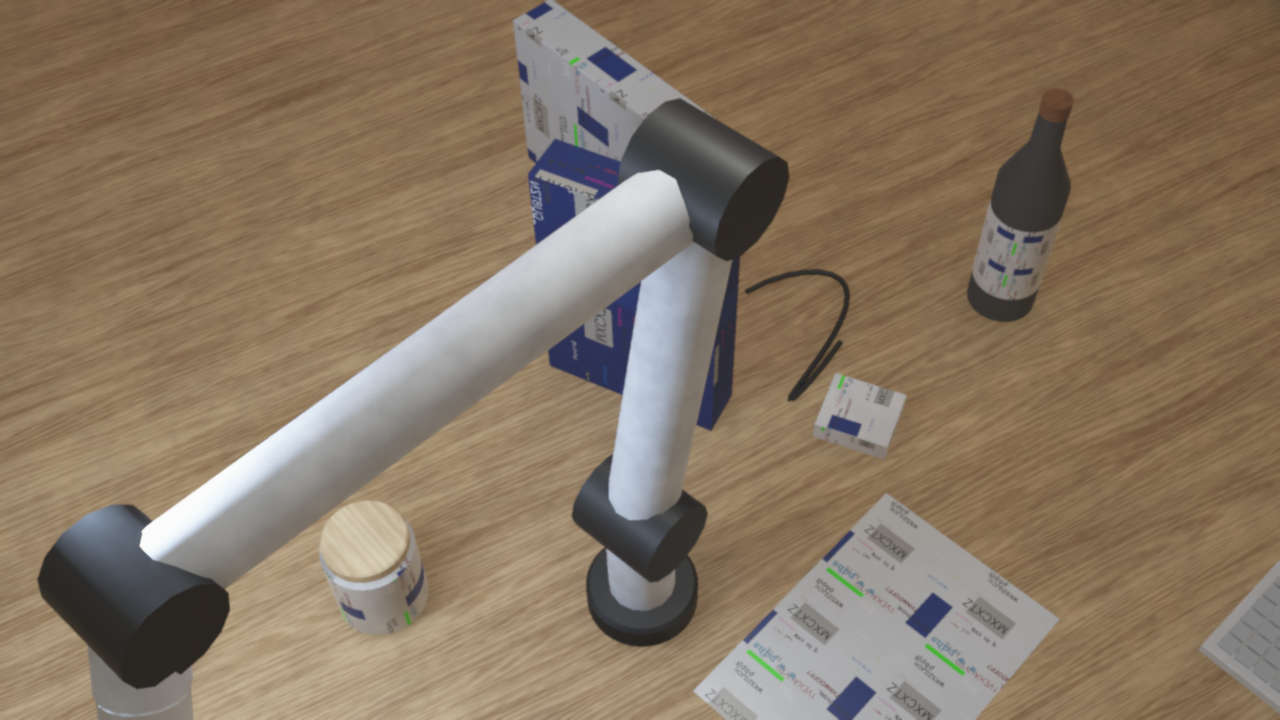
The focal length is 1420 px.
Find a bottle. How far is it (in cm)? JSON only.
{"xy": [1023, 218], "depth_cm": 145.9}
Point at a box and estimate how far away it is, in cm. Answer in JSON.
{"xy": [859, 416], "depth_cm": 148.9}
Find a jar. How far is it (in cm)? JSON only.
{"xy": [373, 567], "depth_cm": 128.6}
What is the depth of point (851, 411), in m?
1.49
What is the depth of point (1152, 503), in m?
1.45
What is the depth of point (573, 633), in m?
1.37
